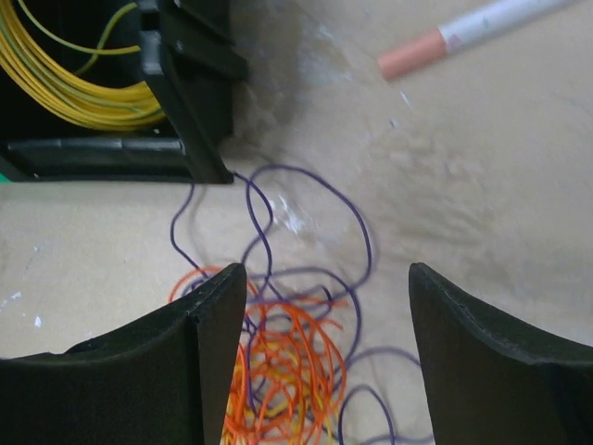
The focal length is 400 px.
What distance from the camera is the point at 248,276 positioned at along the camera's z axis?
225 millimetres

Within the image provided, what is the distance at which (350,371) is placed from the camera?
8.51 inches

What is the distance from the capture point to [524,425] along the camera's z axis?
0.059 meters

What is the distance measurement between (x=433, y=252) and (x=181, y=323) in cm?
14.1

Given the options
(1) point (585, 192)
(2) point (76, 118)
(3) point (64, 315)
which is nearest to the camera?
(1) point (585, 192)

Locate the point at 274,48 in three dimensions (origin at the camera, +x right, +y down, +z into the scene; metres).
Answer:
(-0.011, -0.087, 0.205)

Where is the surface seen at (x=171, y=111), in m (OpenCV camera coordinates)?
(-0.045, -0.041, 0.153)

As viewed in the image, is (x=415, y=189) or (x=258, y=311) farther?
(x=258, y=311)

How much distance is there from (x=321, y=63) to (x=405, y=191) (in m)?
0.076

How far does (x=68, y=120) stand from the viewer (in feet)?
0.668

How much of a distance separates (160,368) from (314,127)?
153mm

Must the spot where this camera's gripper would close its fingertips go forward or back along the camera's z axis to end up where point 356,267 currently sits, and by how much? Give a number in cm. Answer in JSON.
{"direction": "forward", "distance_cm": 5.9}

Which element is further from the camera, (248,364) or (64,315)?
(64,315)

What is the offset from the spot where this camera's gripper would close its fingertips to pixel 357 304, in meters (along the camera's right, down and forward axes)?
(0.021, 0.026, 0.061)

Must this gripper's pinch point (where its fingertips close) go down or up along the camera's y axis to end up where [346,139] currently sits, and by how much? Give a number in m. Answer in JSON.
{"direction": "up", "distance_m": 0.059}

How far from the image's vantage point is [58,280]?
0.857ft

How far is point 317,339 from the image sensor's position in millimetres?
219

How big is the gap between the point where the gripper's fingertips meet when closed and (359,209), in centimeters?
6.3

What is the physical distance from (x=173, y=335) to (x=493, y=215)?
0.160 metres

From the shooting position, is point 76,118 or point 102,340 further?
point 76,118

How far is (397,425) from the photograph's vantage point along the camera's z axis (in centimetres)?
21.3

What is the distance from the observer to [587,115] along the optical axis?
0.170 m

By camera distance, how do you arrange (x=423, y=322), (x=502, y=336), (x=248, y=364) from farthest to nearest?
(x=248, y=364) > (x=423, y=322) > (x=502, y=336)

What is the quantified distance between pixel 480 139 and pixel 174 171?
14.3cm

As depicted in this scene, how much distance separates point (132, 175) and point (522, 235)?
0.619 ft

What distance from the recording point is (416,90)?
0.619ft

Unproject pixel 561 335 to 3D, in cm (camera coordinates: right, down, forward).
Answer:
(12.9, 5.5, 18.4)
